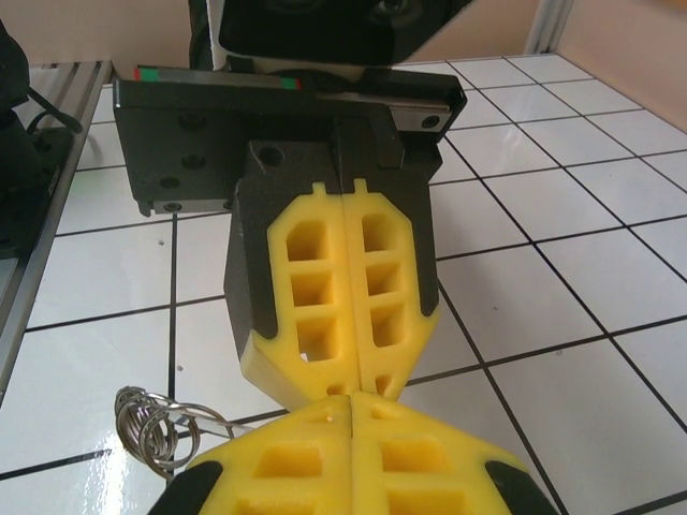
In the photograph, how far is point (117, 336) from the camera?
289 millimetres

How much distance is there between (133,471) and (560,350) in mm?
278

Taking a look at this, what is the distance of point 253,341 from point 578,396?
9.90 inches

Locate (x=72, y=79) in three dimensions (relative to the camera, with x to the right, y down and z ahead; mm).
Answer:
(-368, -248, 571)

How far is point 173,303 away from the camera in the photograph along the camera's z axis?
31.1 centimetres

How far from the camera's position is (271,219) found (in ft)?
0.338

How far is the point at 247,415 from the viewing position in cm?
25.4

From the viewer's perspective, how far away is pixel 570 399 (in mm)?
267

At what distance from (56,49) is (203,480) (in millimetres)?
745

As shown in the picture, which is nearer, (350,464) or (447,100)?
(350,464)

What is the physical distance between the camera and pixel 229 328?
0.975 ft

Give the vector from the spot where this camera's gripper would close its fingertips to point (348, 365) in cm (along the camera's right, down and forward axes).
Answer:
(-0.1, -0.9, 1.1)

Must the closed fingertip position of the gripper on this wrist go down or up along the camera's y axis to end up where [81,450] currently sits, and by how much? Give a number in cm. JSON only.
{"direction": "down", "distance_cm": 7.2}

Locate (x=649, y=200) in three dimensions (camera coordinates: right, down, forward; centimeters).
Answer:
(30.6, -6.2, 41.9)

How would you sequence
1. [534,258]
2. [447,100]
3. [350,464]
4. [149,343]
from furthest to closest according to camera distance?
[534,258] > [149,343] > [447,100] > [350,464]

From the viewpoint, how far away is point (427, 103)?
0.139 metres

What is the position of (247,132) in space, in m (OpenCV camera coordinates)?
(-0.025, -0.034, 0.112)

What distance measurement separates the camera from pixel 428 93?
13.8cm

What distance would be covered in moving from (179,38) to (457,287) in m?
0.556

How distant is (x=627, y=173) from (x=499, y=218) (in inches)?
7.11

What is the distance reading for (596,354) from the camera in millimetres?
291

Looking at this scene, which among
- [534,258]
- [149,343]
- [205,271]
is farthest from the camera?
[534,258]

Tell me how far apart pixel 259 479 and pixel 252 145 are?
7.8 cm

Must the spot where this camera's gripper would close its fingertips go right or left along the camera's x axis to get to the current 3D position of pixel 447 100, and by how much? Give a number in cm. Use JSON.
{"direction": "right", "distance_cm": 3.3}

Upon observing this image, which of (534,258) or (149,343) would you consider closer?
(149,343)

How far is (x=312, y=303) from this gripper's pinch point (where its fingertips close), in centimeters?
3.2

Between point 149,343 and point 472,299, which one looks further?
point 472,299
